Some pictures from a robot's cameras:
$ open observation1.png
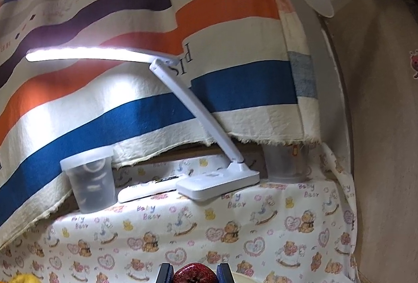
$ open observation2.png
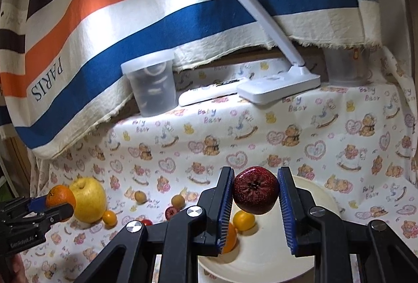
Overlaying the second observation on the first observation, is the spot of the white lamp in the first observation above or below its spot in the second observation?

below

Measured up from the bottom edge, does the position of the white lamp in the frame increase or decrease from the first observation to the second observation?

increase

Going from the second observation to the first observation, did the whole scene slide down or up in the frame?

down

